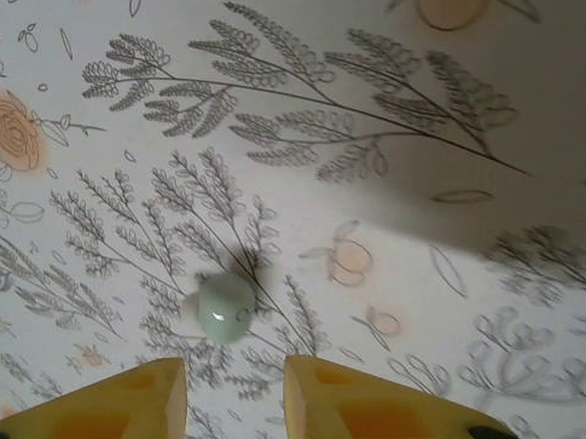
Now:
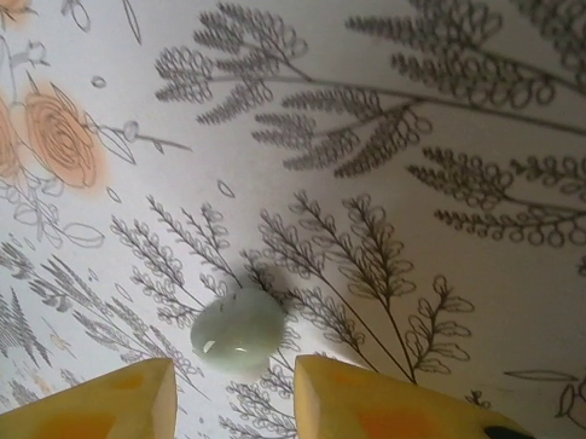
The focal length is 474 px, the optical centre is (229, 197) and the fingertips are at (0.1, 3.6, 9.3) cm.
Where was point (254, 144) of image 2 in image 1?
[145, 122]
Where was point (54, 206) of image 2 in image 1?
[4, 190]
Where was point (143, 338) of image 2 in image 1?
[74, 297]
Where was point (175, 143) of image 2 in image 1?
[96, 127]
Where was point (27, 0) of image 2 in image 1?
out of view
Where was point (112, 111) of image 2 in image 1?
[52, 108]
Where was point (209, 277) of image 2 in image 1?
[122, 228]
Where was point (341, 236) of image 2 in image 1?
[200, 178]
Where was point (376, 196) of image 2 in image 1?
[215, 148]
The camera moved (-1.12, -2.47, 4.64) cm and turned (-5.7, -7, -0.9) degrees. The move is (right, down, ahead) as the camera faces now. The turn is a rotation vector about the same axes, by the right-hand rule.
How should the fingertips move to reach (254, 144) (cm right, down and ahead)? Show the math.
Match in image 1: (145, 122)
Lens distortion: small
Without the rotation = (145, 122) rotated by (5.7, 7, 0.9) degrees = (204, 73)
Parallax in y = 73 - 144 = -71 px
Pixels from centre = 73 - 197 = -124 px
Depth = (focal length * move down - pixels from centre * move ahead) / parallax = (474 * (-2.47) - (-124) * 4.64) / (-71) = (-1170.78 - (-575.36)) / (-71) = -595.42 / (-71) = 8.4 cm
Right of the camera = (x - centre x) * depth / focal length = (254 - 229) * 8.4 / 474 = 0.4 cm
Down from the camera = (y - centre y) * depth / focal length = (144 - 197) * 8.4 / 474 = -0.9 cm
Offset = (right, down, depth) - fingertips = (0.4, -0.9, 8.4) - (0.1, 3.6, 9.3) = (0.3, -4.5, -0.9) cm
Between the fingers? no
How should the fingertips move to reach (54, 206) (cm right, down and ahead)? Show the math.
Match in image 1: (4, 190)
Lens distortion: small
Without the rotation = (4, 190) rotated by (5.7, 7, 0.9) degrees = (71, 141)
Parallax in y = 141 - 206 = -65 px
Pixels from centre = 141 - 197 = -56 px
Depth = (focal length * move down - pixels from centre * move ahead) / parallax = (474 * (-2.47) - (-56) * 4.64) / (-65) = (-1170.78 - (-259.84)) / (-65) = -910.94 / (-65) = 14.0 cm
Right of the camera = (x - centre x) * depth / focal length = (54 - 229) * 14.0 / 474 = -5.2 cm
Down from the camera = (y - centre y) * depth / focal length = (206 - 197) * 14.0 / 474 = 0.3 cm
Offset = (right, down, depth) - fingertips = (-5.2, 0.3, 14.0) - (0.1, 3.6, 9.3) = (-5.3, -3.3, 4.7) cm
Between the fingers? no
